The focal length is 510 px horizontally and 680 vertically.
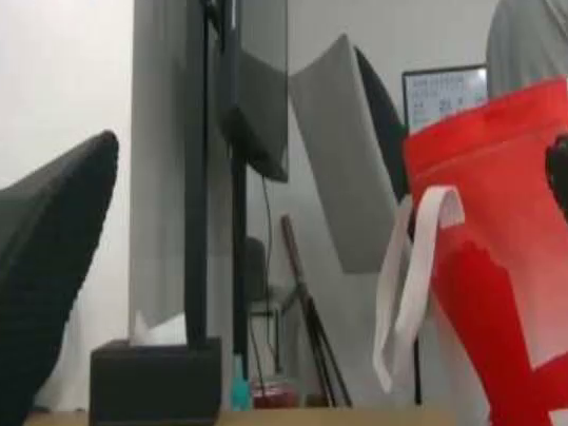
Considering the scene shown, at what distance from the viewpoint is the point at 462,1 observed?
2.87m

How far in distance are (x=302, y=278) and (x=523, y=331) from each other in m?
2.54

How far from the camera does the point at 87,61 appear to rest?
1.00m

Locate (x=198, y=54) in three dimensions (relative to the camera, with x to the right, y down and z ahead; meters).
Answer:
(-0.185, -0.261, 1.102)

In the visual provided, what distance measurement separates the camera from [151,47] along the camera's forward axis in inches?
42.23

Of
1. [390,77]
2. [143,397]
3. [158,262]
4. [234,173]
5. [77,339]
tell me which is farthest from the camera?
[390,77]

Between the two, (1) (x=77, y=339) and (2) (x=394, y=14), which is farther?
(2) (x=394, y=14)

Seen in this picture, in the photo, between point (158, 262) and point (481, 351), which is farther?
point (158, 262)

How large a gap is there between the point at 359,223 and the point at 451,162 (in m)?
1.65

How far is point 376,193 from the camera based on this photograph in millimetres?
1834

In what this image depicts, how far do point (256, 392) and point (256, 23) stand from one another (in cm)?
78.0

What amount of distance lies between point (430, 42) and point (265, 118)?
1974 millimetres

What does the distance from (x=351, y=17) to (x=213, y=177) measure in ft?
6.17

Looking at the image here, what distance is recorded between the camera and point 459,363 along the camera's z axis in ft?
1.16

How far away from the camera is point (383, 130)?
184.6cm

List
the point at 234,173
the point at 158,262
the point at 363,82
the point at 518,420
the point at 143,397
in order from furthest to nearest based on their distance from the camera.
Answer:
the point at 363,82
the point at 234,173
the point at 158,262
the point at 143,397
the point at 518,420

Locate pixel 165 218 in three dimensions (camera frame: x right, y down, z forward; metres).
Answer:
(-0.261, 0.008, 1.151)

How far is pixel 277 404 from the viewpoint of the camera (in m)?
1.49

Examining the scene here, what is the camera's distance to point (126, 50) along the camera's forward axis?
0.99m

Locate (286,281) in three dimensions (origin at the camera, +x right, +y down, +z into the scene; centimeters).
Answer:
(1.8, 29.1, 300.9)

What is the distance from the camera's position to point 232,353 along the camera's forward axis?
157.8 centimetres

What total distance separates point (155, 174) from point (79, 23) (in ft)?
0.90

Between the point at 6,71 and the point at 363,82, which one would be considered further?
the point at 363,82
